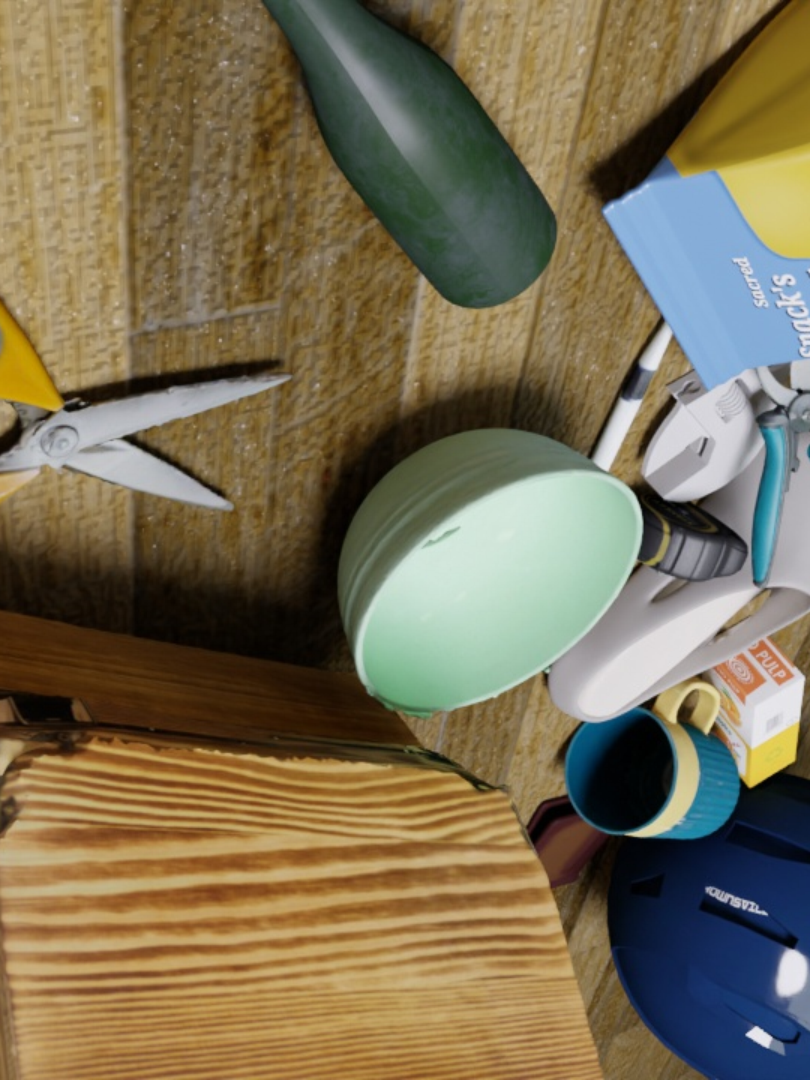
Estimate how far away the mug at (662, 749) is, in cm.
92.5
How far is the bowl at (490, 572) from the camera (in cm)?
64.5
